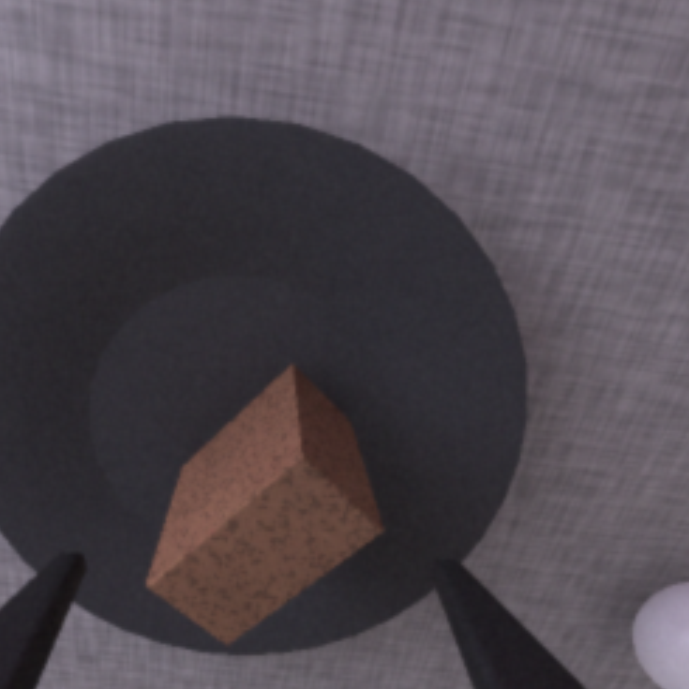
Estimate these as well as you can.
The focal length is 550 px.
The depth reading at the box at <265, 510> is 14.8 cm.
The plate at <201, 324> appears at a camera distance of 21.5 cm.
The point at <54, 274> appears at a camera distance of 19.3 cm.
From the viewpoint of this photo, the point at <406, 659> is 27.7 cm away.
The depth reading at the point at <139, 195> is 19.0 cm.
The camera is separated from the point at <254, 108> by 20.6 cm.
